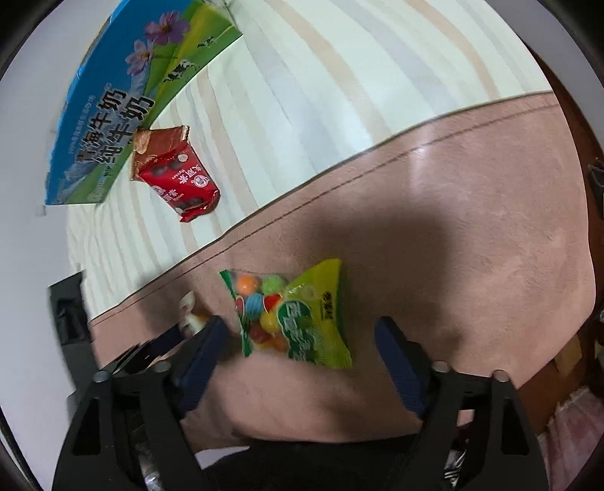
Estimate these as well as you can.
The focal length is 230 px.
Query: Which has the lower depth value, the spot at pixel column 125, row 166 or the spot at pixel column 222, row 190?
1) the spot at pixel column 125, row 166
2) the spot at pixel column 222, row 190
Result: 2) the spot at pixel column 222, row 190
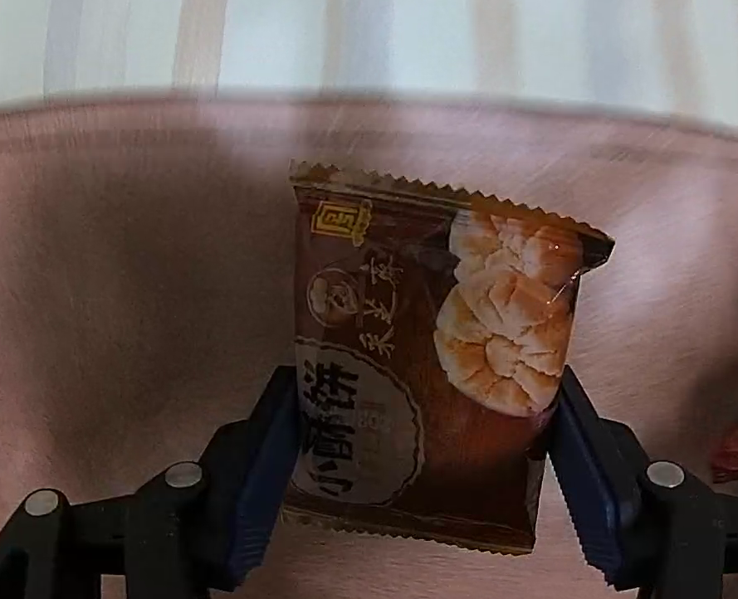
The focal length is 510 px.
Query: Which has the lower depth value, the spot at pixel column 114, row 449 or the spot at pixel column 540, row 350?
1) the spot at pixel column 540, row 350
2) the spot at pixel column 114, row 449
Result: 1) the spot at pixel column 540, row 350
